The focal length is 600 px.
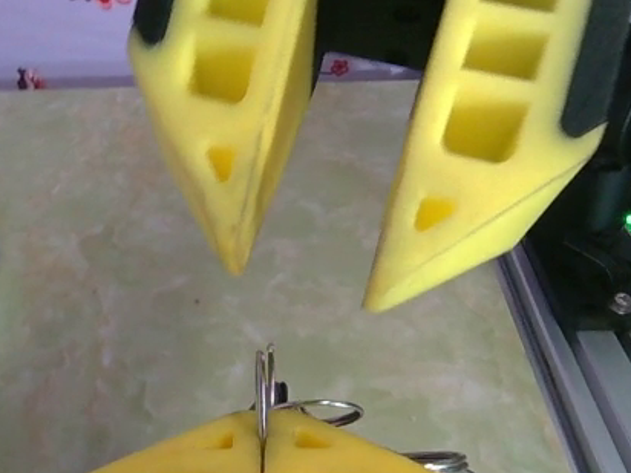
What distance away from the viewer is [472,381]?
1.130 ft

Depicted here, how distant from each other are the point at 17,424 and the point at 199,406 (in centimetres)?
9.9

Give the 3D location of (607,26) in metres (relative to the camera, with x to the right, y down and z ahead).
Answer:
(0.043, -0.031, 0.091)

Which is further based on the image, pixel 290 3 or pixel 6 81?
pixel 6 81

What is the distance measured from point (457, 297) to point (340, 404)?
0.383 feet

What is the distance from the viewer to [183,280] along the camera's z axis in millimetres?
406

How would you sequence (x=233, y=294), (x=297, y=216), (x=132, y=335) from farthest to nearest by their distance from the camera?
(x=297, y=216)
(x=233, y=294)
(x=132, y=335)

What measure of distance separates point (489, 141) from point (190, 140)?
0.047 m

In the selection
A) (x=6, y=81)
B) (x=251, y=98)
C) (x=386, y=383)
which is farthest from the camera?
(x=6, y=81)

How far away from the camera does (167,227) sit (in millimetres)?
454

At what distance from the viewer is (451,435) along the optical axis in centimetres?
31.7

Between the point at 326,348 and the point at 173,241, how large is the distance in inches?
5.93

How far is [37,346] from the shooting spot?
1.173 feet

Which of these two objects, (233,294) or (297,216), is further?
(297,216)

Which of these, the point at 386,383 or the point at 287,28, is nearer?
the point at 287,28

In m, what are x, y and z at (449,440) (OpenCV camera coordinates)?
(0.067, 0.103, 0.314)

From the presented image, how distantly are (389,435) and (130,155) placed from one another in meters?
0.352

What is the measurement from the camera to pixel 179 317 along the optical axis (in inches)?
14.89

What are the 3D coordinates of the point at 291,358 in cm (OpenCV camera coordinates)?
(-1.5, 7.1, 35.4)

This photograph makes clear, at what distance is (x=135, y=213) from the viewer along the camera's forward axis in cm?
46.7

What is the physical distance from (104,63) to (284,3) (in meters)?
0.679

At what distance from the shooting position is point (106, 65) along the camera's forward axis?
0.700 metres

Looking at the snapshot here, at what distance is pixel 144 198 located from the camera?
1.589ft
